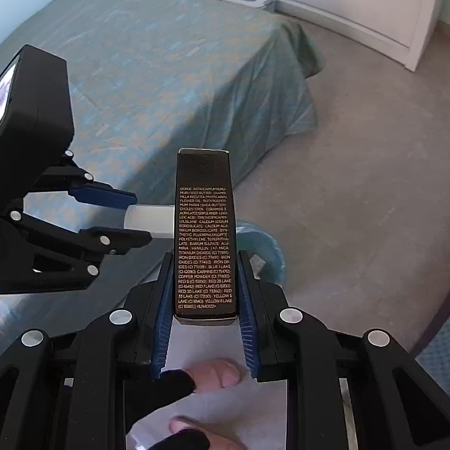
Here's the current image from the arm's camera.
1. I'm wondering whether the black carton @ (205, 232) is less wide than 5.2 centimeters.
yes
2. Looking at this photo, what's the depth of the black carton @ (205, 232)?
The depth is 11.5 centimeters.
